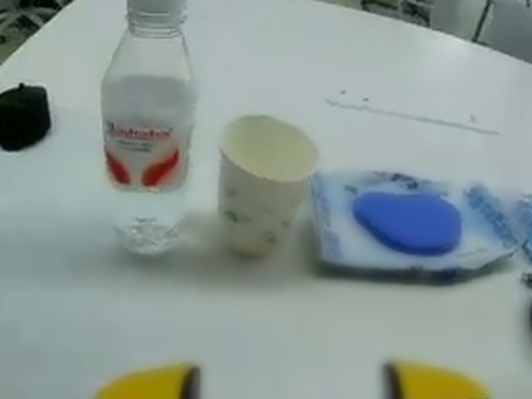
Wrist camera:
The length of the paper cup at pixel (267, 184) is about 3.9in.
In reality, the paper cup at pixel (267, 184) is 2.3in wide.
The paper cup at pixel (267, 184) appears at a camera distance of 9.4in.
